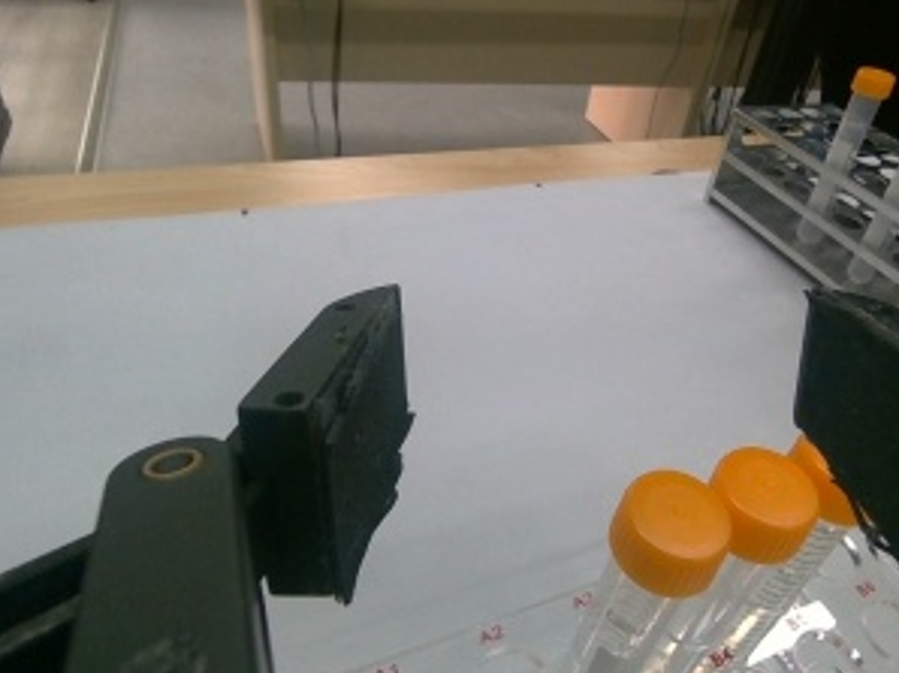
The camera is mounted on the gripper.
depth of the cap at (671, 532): 11.5 cm.
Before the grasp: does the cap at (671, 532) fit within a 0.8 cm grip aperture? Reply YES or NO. NO.
